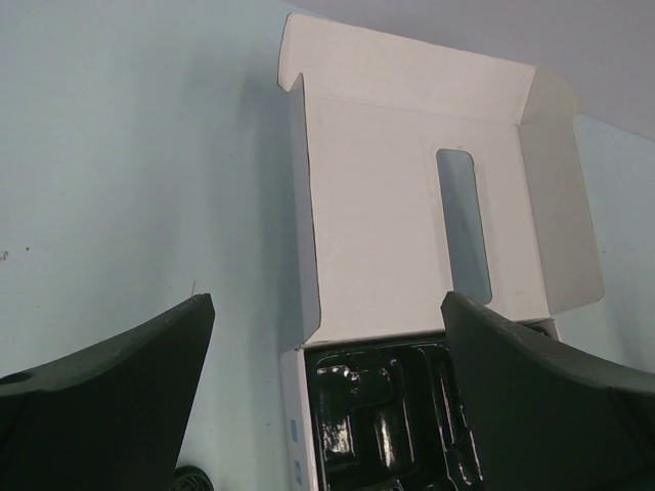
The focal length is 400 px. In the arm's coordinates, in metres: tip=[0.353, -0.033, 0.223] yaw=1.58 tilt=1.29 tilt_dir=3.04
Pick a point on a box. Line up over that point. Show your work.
Box: pixel (437, 173)
Where the gripper would land: (240, 361)
Offset right in the picture ≈ 0.158 m
Offset up in the picture ≈ 0.169 m
Picture right, in the arm's axes = (cos(yaw), sin(yaw)) = (cos(1.58), sin(1.58)) = (-0.009, 1.000)
Picture up, in the arm's axes = (-sin(yaw), cos(yaw)) = (-1.000, -0.009)
Move = offset right · picture right + offset up · picture up = 0.158 · (-0.009, 1.000) + 0.169 · (-1.000, -0.009) = (-0.170, 0.156) m
Goal = tip + move = (0.353, -0.033) + (-0.170, 0.156) = (0.183, 0.123) m
Distance to move = √((-0.170)² + 0.156²) = 0.231 m
Lined up before the move (within 0.02 m)? 0.231 ≥ 0.02, so no
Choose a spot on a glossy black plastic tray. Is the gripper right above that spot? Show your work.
Glossy black plastic tray: pixel (392, 432)
Where the gripper would land: (240, 361)
Offset right in the picture ≈ 0.127 m
Offset up in the picture ≈ -0.055 m
Picture right, in the arm's axes = (cos(yaw), sin(yaw)) = (cos(1.58), sin(1.58)) = (-0.009, 1.000)
Picture up, in the arm's axes = (-sin(yaw), cos(yaw)) = (-1.000, -0.009)
Move = offset right · picture right + offset up · picture up = 0.127 · (-0.009, 1.000) + (-0.055) · (-1.000, -0.009) = (0.054, 0.127) m
Goal = tip + move = (0.353, -0.033) + (0.054, 0.127) = (0.407, 0.094) m
Distance to move = √(0.054² + 0.127²) = 0.138 m
Lined up (within 0.02 m)? 0.138 ≥ 0.02, so no
